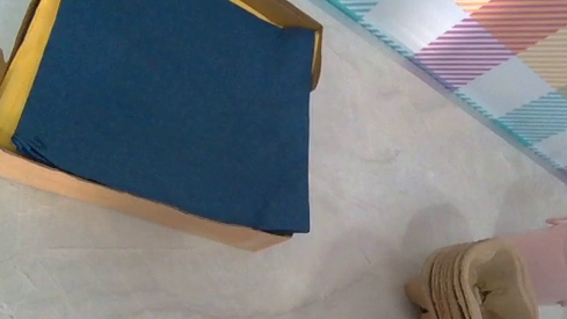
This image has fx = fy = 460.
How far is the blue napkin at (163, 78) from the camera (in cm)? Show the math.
Real size ≈ 19.6 cm
Opposite edges: (50, 38), (308, 129)
Size in the image = √((308 - 50)² + (129 - 38)²) = 274 px
Depth = focal length × real size / size in the image = 460 × 19.6 / 274 = 32.9 cm
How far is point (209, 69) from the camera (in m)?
0.359
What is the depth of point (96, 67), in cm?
31.1
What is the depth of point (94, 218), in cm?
31.8
